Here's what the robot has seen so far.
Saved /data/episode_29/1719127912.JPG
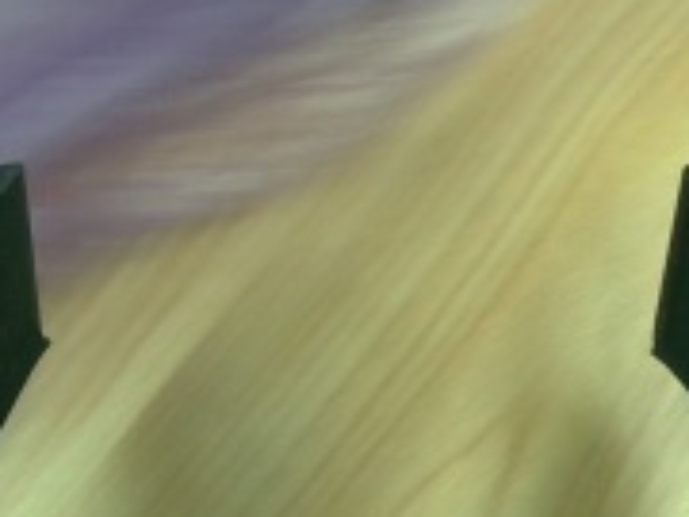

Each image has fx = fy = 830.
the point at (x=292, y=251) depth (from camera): 12.8 centimetres
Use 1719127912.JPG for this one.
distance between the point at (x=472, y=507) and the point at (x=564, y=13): 8.5 centimetres
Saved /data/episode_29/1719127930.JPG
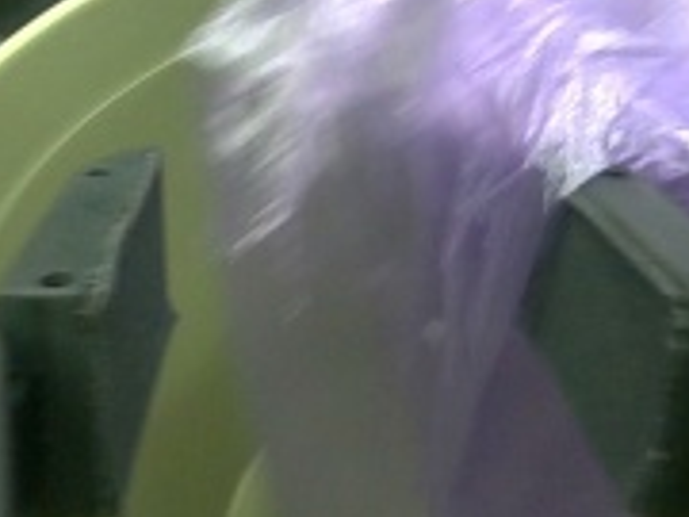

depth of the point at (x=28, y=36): 21.5 centimetres
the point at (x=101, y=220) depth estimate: 9.2 centimetres
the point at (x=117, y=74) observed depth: 23.8 centimetres
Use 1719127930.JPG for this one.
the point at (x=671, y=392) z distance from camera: 7.9 centimetres
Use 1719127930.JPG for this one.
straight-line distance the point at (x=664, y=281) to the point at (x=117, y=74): 19.4 centimetres
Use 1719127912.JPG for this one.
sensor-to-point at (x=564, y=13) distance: 14.6 centimetres
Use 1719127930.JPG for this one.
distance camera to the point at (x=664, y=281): 7.9 centimetres
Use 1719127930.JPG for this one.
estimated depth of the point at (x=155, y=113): 24.9 centimetres
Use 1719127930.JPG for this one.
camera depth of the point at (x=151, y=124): 25.0 centimetres
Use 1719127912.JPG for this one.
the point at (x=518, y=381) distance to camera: 12.0 centimetres
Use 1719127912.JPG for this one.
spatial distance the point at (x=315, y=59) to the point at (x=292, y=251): 3.6 centimetres
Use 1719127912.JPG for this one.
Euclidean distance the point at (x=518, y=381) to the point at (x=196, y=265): 5.0 centimetres
